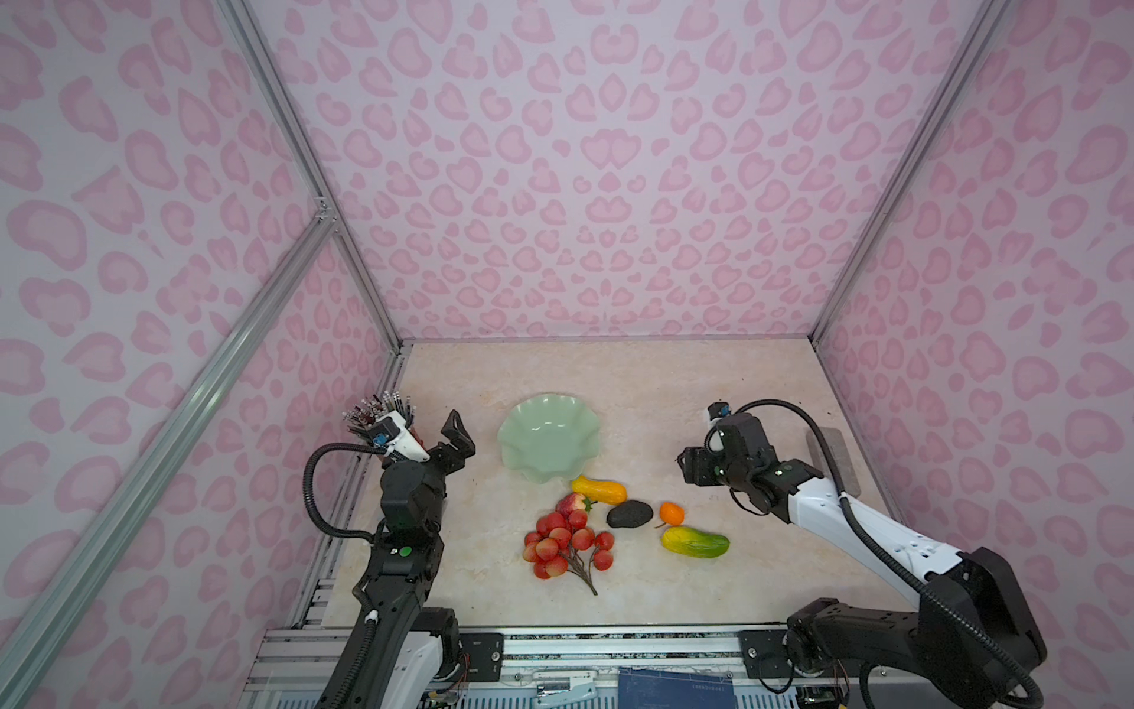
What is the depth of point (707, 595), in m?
0.814
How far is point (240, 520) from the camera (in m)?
0.730
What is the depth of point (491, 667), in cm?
73.5
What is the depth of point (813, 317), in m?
1.222
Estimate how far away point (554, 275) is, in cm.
111.1
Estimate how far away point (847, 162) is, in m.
0.909
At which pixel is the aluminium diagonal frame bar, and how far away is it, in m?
(318, 229), 0.893 m
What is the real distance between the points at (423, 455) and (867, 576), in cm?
83.6
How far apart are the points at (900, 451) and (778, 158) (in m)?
0.682
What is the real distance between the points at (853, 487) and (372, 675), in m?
0.905
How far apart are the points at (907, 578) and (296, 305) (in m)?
1.035
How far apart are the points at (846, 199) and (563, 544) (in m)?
0.939
